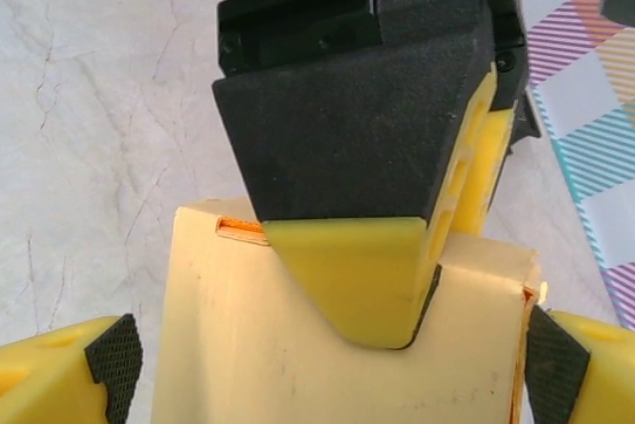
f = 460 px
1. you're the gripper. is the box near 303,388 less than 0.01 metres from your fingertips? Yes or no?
No.
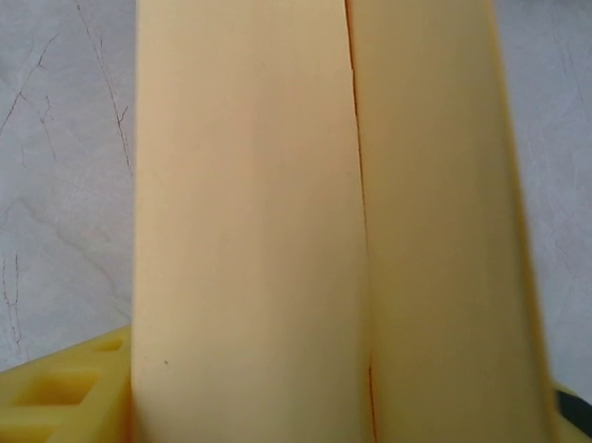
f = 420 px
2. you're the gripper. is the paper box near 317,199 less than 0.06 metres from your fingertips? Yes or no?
Yes.
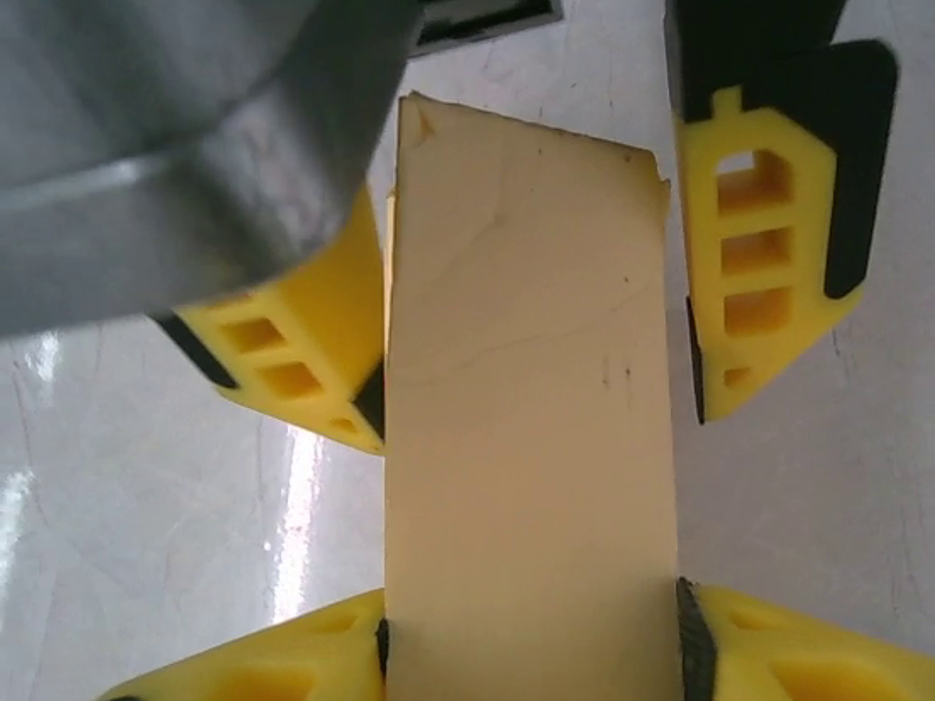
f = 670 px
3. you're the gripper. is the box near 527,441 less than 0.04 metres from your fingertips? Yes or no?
Yes.
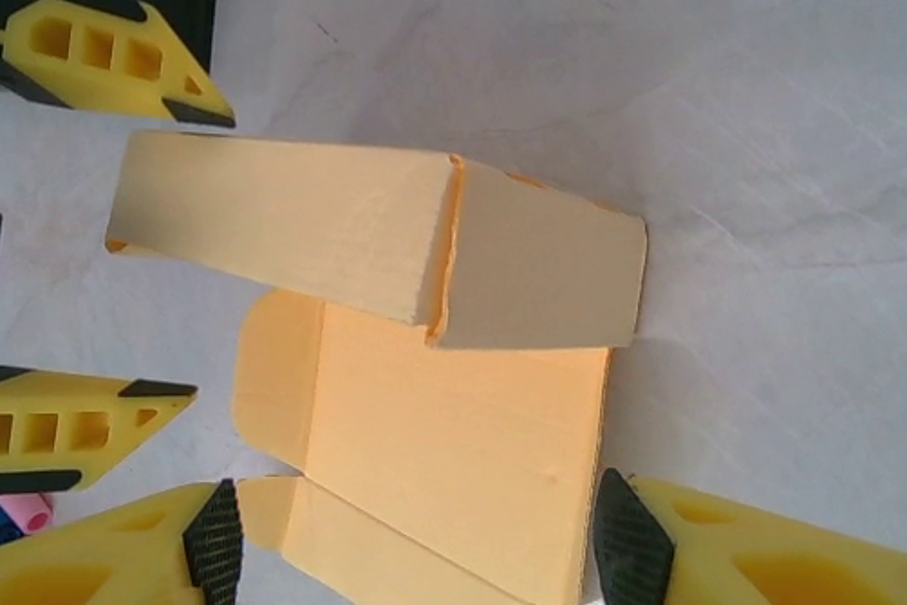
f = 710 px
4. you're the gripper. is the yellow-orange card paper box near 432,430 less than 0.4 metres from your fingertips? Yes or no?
Yes.
